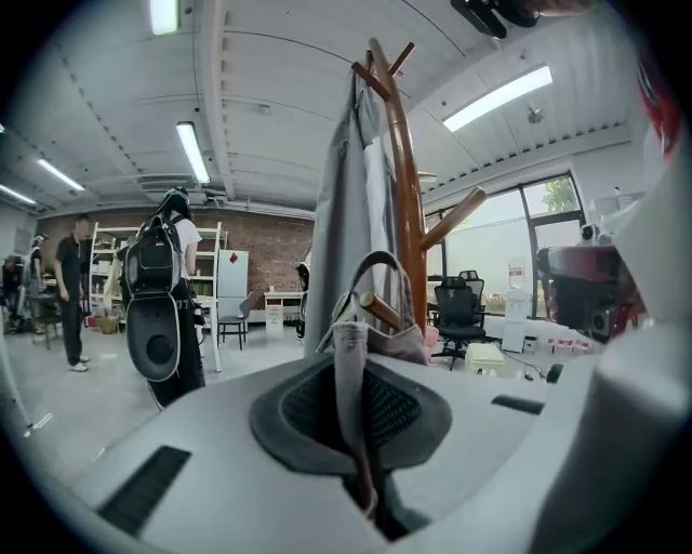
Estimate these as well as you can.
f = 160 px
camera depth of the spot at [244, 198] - 3.2m
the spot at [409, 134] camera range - 0.2m
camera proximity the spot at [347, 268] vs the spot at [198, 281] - the spot at [347, 268]
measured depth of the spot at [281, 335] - 2.7m
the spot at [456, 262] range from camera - 3.2m
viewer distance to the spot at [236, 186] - 2.8m
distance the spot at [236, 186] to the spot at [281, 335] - 3.2m
